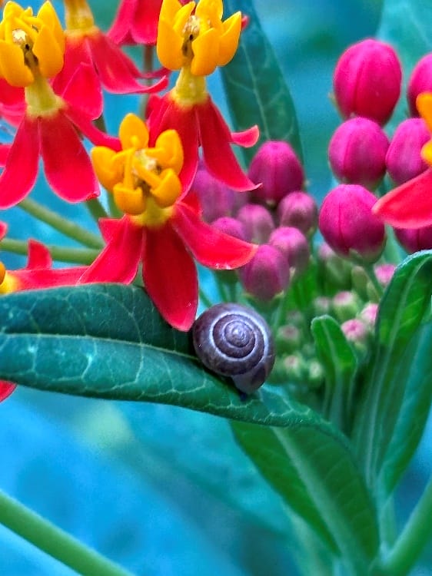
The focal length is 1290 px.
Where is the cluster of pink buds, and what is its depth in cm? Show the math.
Location: (265, 217)
Opposite edges: (259, 148), (277, 292)
Size in the image = sqrt((277 - 259)**2 + (292 - 148)**2) = 145 px
Actual size ~ 1.3 cm
Depth = focal length * actual size / size in the image = 1290 * 1.3 / 145 = 11.6 cm
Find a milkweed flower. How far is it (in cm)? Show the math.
Location: (157, 224)
Opposite edges: (123, 120), (191, 324)
Size in the image = sqrt((191 - 123)**2 + (324 - 120)**2) = 215 px
Actual size ~ 1.6 cm
Depth = focal length * actual size / size in the image = 1290 * 1.6 / 215 = 9.6 cm
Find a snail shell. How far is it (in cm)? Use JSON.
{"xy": [235, 344], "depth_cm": 9.4}
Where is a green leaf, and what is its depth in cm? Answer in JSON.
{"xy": [335, 369], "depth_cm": 10.7}
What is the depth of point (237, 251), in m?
0.098
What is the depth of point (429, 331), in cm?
11.1
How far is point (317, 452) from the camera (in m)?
0.111
